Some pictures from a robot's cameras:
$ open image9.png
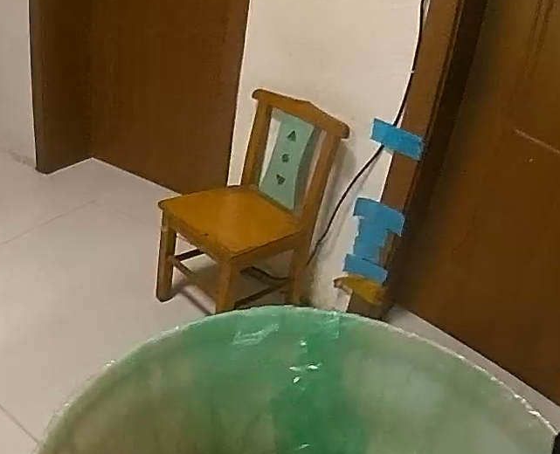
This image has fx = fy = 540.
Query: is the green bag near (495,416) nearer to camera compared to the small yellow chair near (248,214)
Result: yes
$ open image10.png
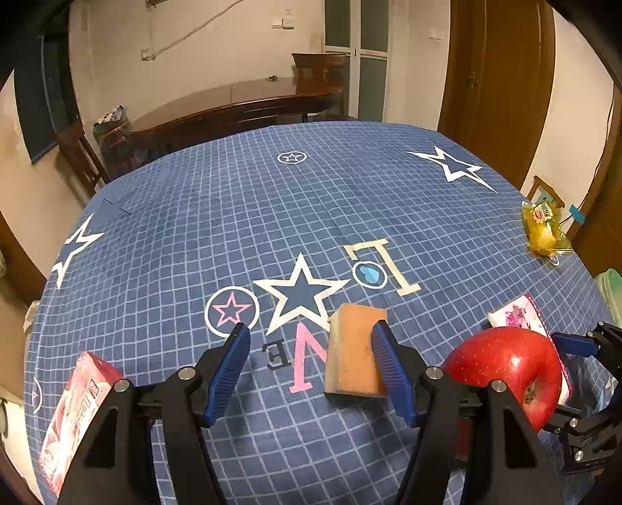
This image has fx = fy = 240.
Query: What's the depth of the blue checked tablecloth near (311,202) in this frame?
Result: roughly 24.3 cm
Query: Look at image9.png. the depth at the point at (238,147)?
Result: roughly 135.6 cm
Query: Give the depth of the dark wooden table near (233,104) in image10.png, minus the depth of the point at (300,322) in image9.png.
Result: 39.7 cm
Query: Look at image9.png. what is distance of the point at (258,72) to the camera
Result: roughly 125.1 cm
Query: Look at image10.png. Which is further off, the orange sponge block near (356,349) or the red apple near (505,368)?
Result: the orange sponge block
